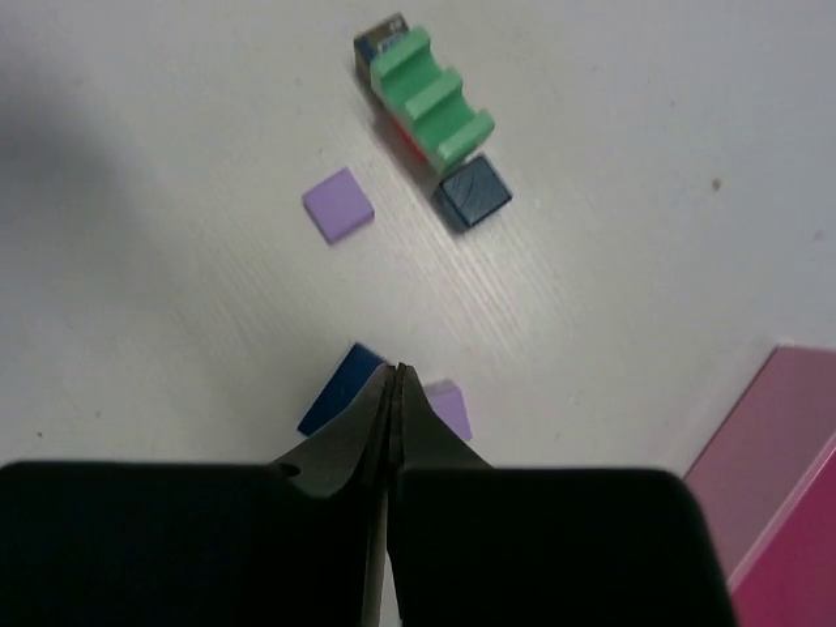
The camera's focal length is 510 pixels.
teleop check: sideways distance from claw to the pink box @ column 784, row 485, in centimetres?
18.6 to the right
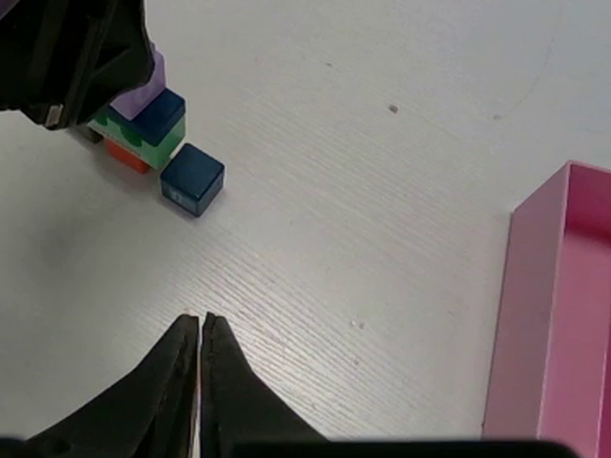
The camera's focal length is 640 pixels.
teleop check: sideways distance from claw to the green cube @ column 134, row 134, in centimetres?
4.9 to the left
